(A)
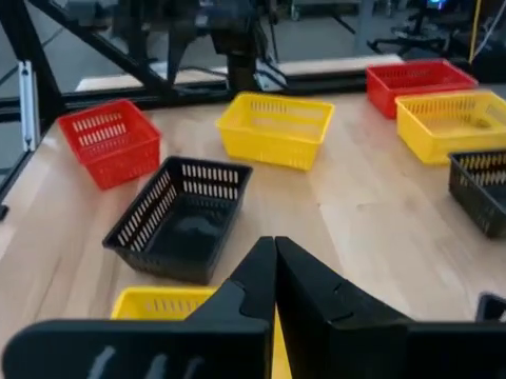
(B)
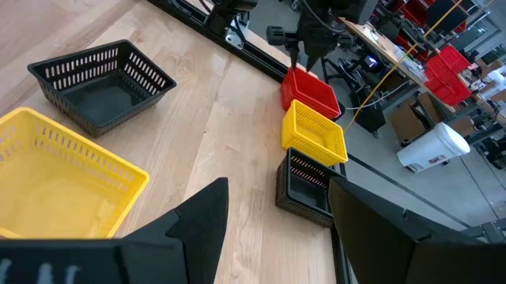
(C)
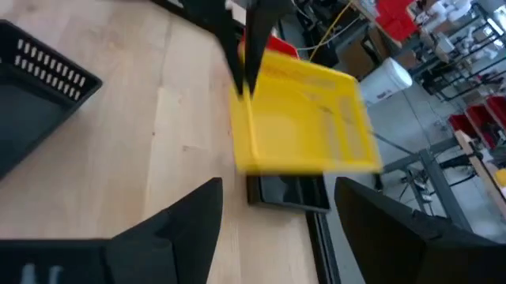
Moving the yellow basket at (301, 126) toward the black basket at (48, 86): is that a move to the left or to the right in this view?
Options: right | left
left
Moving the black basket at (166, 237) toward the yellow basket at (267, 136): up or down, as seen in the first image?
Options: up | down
up
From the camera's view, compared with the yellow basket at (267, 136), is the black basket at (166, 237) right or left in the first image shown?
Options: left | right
left
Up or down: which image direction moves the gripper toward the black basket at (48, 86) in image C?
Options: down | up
up
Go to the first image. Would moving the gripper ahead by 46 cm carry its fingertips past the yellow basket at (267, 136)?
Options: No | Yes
Yes
